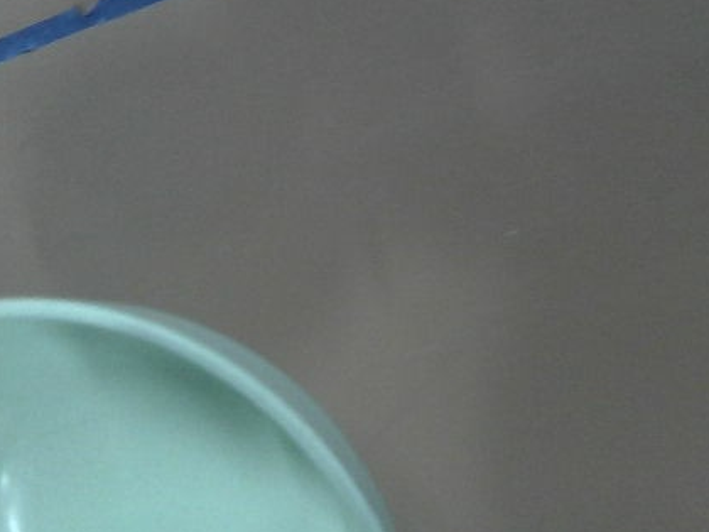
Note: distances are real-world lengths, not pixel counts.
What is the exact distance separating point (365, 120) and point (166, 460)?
5.80 inches

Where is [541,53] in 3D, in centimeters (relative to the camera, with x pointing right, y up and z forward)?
(6.3, 7.2, 26.2)

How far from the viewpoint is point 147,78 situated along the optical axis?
1.017 feet

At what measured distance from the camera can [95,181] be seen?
12.88 inches

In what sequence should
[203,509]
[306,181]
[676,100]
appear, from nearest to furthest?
[203,509], [676,100], [306,181]

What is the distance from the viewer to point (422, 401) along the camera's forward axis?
0.985 ft

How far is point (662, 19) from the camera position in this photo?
0.814 ft

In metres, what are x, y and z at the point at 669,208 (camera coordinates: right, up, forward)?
(0.104, 0.019, 0.259)

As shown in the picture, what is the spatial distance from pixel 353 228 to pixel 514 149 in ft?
0.22

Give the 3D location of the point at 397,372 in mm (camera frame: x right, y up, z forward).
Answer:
(16, -40, 301)

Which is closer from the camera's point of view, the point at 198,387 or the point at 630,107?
the point at 198,387

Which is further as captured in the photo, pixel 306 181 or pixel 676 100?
pixel 306 181

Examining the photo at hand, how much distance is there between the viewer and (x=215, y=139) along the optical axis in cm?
30.6

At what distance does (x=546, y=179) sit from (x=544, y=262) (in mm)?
29

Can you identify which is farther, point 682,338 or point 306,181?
point 306,181

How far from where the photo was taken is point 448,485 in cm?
30.4

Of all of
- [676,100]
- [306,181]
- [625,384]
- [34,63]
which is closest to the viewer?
[676,100]

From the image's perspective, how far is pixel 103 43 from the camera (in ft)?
1.03

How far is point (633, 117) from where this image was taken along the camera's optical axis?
0.842 feet

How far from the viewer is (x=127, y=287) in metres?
0.33

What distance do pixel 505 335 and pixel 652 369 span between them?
5.0 cm

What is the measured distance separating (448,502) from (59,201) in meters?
0.20

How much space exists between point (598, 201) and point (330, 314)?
0.11 metres
